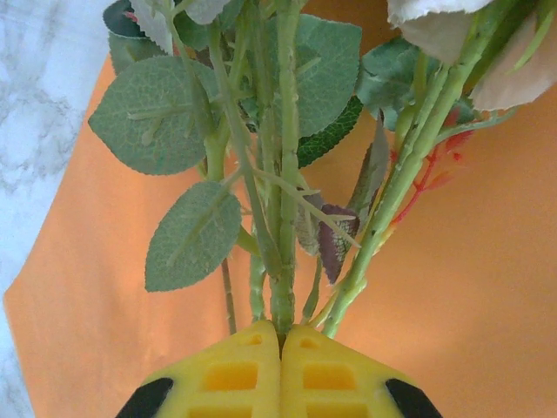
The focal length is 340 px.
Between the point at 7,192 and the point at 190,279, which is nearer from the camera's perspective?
the point at 190,279

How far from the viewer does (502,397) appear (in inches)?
4.05

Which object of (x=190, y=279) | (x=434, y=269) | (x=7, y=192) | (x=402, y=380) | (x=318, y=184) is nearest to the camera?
(x=402, y=380)

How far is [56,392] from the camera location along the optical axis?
0.980 ft

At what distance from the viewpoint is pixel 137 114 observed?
9.0 cm

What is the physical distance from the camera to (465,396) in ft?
0.357

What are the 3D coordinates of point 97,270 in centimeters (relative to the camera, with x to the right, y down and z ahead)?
(-13.1, 4.2, 24.6)

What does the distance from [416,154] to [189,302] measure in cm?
14.4

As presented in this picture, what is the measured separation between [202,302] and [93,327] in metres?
0.128

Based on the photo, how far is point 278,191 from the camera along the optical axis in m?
0.089

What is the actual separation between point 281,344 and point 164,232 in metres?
0.040

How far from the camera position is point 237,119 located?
0.292ft

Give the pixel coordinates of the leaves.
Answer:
(152, 113)

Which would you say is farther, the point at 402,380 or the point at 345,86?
the point at 345,86

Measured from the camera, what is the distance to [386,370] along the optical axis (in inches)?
2.62

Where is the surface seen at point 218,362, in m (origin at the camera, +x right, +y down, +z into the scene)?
(-0.013, 0.031, 0.071)

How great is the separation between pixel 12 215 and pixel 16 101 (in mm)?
113

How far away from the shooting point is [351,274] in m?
0.103
